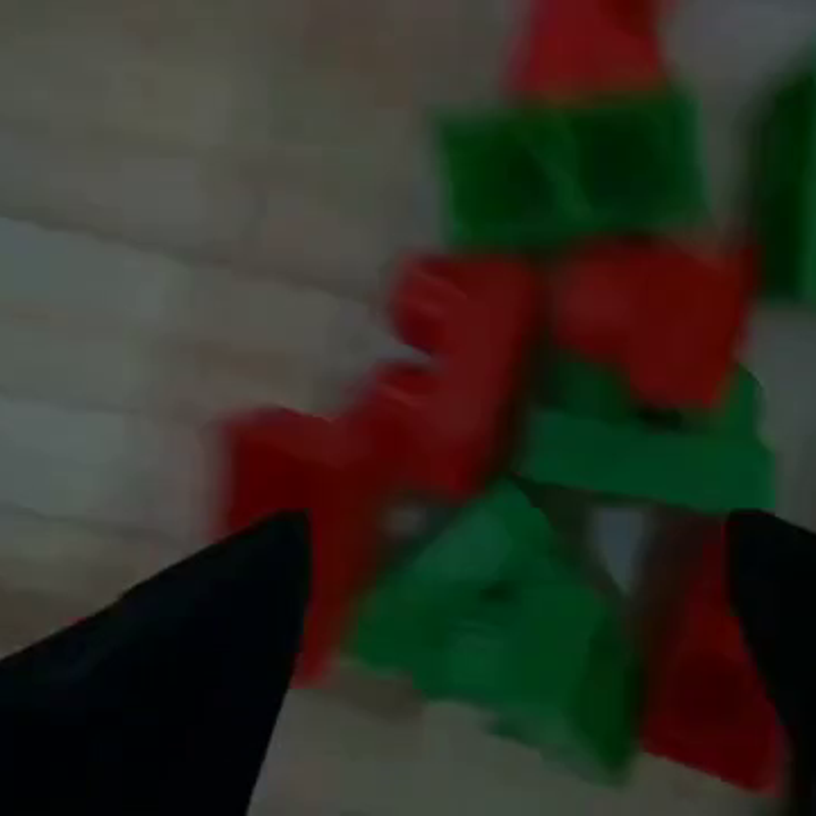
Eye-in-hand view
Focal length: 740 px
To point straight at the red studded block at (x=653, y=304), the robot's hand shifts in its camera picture up.
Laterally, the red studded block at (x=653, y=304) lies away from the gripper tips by 3.7 centimetres to the right.
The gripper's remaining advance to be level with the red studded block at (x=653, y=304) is 8.0 centimetres.
